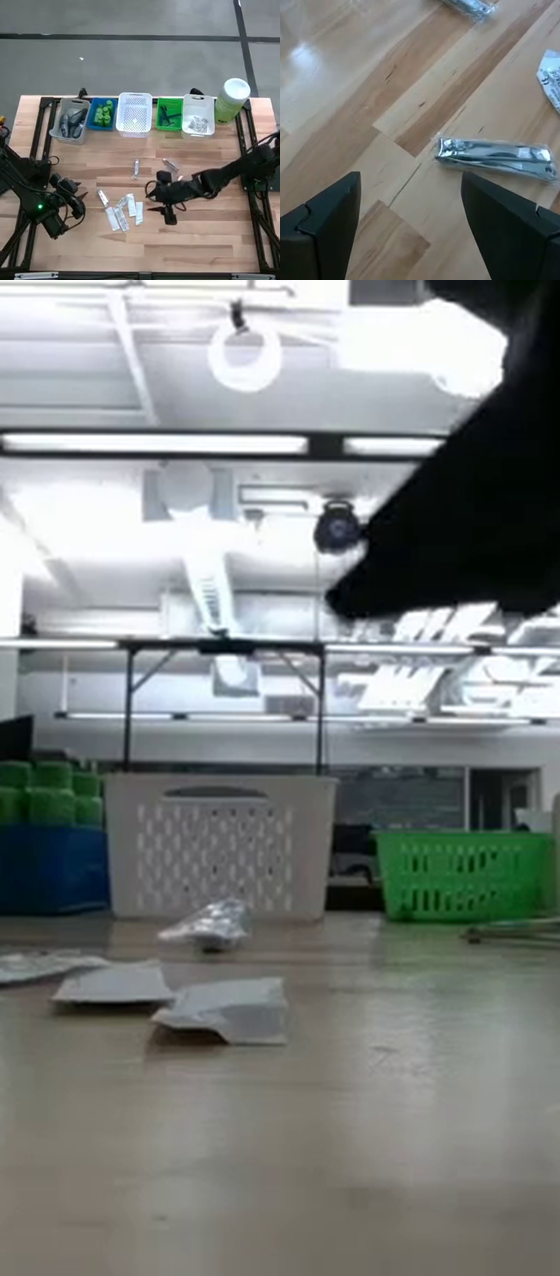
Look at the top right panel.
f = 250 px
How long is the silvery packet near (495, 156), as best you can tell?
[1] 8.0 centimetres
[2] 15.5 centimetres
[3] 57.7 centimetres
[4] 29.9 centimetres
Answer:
[1] 8.0 centimetres
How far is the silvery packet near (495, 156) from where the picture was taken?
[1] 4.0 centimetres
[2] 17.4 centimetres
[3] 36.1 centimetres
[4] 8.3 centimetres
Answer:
[2] 17.4 centimetres
